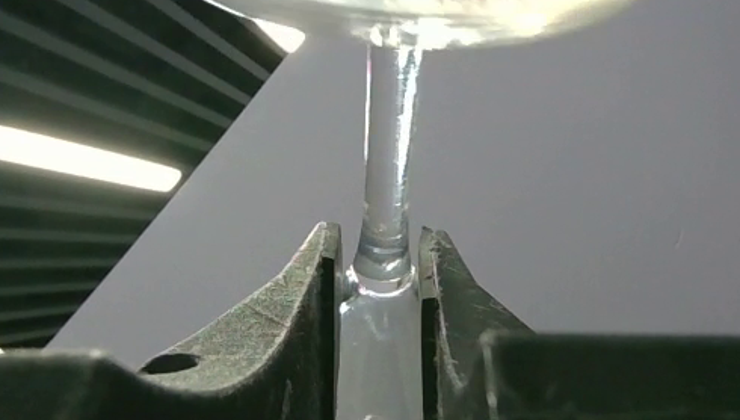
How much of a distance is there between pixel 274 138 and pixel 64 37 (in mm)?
2376

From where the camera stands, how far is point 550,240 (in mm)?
605

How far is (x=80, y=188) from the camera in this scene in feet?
11.044

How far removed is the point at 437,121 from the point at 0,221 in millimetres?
3094

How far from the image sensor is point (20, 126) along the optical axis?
2857mm

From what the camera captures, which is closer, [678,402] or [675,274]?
[678,402]

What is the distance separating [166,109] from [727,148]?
316.6 centimetres

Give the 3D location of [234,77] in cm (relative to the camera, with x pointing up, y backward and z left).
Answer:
(71.8, -356.4, 72.7)

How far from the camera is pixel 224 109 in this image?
12.118ft

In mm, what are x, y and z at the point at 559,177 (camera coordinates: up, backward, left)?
(30, -602, -178)

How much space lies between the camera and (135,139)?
11.120 feet

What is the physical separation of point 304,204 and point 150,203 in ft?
11.016

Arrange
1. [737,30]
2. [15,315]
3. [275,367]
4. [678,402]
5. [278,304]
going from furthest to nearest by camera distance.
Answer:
[15,315] → [737,30] → [278,304] → [275,367] → [678,402]

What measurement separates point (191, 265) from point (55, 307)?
141.37 inches

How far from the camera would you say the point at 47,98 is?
2.852 meters

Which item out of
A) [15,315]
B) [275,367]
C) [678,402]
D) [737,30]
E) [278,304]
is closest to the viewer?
[678,402]

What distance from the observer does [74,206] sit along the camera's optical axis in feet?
11.306

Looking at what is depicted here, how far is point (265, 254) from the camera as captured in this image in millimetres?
710

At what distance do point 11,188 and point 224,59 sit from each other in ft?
3.797

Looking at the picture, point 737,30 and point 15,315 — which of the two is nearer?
point 737,30

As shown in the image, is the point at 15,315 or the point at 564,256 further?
the point at 15,315

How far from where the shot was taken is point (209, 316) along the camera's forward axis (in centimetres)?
73.0

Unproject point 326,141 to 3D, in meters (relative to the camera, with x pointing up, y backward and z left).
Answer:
(0.073, -0.689, 0.044)
